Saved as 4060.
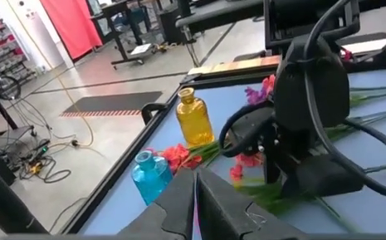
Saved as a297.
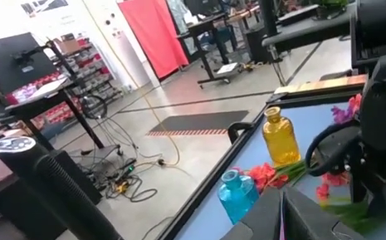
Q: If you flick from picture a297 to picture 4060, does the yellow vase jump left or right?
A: left
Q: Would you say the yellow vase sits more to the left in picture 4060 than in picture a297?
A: yes
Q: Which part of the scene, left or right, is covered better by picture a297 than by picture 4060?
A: left
